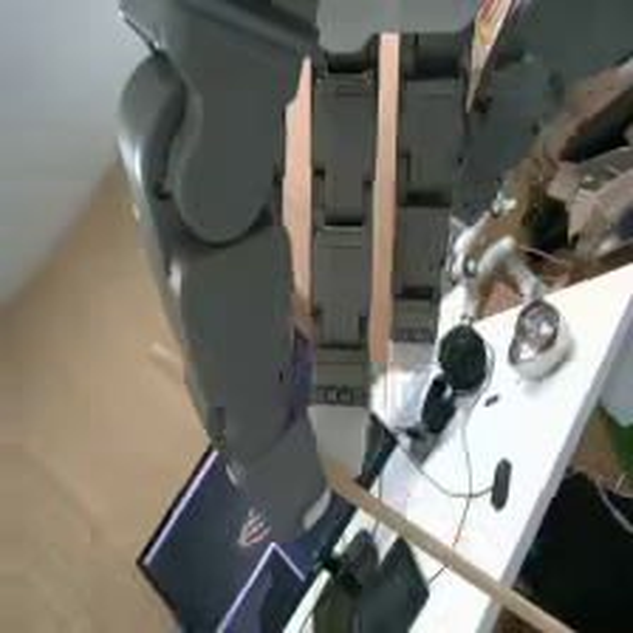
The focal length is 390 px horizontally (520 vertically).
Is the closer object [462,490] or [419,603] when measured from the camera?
[419,603]

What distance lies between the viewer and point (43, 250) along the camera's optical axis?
239.2 cm

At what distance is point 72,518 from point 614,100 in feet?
12.142

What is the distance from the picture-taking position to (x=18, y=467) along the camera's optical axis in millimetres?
2308

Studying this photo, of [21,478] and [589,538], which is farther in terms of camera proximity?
[21,478]

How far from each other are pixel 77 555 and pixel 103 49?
215.3 centimetres

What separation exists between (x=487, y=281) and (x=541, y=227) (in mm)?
583

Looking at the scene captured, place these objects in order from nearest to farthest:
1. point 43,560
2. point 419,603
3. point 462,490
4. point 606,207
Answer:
point 419,603
point 462,490
point 606,207
point 43,560

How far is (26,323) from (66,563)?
1.130 metres

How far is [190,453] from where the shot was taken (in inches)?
95.80

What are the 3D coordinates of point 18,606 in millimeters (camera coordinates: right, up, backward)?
(-1747, -1270, -2232)

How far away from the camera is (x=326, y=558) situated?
842mm

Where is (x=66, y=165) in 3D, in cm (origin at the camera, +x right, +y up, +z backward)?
(-143.3, 63.6, -216.5)

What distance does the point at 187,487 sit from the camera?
87.7 centimetres

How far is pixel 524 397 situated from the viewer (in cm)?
70.3

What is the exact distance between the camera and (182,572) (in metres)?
0.853

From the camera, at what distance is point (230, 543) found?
0.855 m

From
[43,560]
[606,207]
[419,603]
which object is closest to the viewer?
[419,603]

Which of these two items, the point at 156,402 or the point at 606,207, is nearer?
the point at 606,207

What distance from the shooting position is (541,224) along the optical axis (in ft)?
9.265

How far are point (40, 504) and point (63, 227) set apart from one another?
1.280 metres

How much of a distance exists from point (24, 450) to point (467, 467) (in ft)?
8.670

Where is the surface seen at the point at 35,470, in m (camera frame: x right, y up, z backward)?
(-1.722, -0.709, -2.317)
